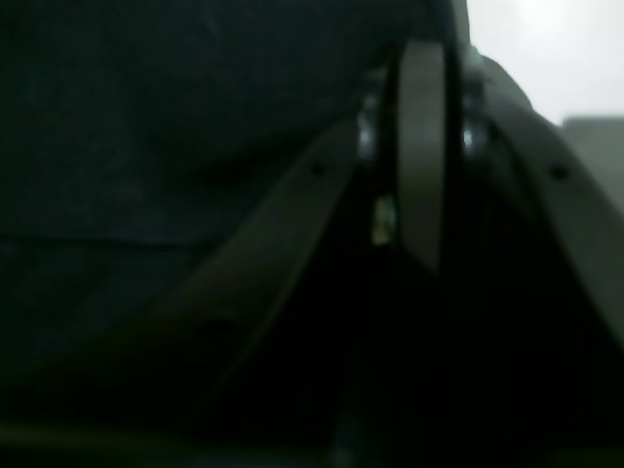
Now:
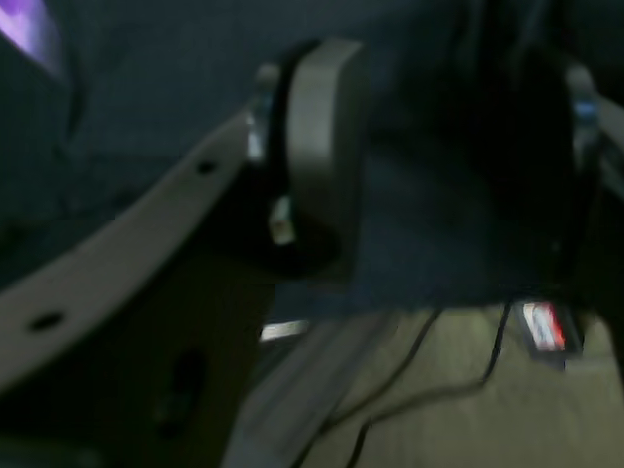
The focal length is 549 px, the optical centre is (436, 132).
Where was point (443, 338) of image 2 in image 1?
out of view
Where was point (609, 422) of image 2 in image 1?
out of view
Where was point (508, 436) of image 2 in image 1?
out of view
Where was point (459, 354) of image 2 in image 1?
out of view
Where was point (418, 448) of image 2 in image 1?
out of view
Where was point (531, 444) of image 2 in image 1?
out of view
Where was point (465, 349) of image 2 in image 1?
out of view
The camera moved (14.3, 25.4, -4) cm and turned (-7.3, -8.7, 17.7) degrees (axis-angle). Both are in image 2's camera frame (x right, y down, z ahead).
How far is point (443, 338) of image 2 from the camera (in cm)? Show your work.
Same point in image 1: out of view, so can't triangulate
Depth ≈ 110.4 cm
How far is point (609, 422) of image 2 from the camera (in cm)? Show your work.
Same point in image 1: out of view, so can't triangulate
Depth ≈ 102.3 cm
